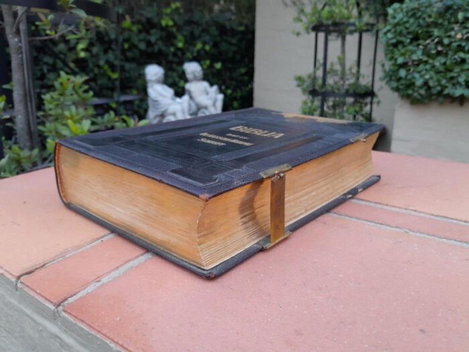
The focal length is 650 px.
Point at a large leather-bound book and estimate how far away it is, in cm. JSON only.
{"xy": [216, 180], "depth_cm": 64.6}
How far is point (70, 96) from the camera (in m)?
1.01
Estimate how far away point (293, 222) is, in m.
0.70
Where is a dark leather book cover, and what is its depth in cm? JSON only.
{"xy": [220, 148], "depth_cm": 71.5}
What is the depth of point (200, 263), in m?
0.65
